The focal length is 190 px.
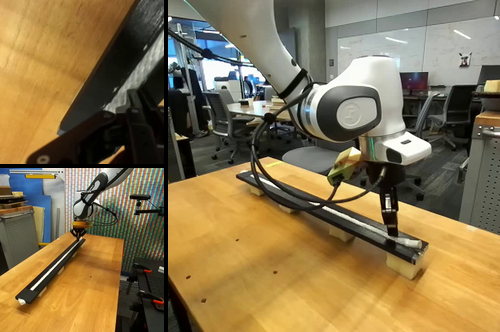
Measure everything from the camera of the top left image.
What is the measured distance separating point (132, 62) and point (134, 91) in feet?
0.079

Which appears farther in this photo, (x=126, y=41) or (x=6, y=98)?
(x=6, y=98)

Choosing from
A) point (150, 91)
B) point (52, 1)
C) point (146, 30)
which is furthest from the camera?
point (52, 1)

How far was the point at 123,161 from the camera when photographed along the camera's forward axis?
85 millimetres

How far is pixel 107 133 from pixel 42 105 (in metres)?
0.148

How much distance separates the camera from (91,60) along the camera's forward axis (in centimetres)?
21.6

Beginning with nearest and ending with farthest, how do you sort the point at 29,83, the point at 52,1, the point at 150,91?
the point at 150,91 < the point at 52,1 < the point at 29,83

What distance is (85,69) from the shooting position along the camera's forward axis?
8.73 inches

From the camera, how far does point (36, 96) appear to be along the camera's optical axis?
0.245 meters

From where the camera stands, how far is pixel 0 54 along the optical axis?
220 millimetres

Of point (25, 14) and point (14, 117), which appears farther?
point (14, 117)

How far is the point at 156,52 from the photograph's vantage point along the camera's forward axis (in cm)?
14.7

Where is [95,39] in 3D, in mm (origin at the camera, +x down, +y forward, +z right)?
(-44, 204, 15)

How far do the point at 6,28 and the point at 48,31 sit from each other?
0.041 meters

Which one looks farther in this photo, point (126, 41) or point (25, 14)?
point (25, 14)

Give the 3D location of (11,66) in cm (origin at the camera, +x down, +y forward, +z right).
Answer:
(-1.7, 22.6, -7.7)

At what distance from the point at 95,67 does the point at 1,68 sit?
0.118 metres

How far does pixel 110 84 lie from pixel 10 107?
14.8 centimetres

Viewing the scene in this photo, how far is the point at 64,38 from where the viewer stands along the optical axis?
20.6 cm

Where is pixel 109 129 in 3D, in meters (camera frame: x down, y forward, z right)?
(0.029, 0.116, 0.017)

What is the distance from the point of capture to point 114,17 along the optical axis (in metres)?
0.191

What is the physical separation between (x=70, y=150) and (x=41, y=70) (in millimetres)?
147

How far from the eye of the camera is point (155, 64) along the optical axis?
15.2 centimetres
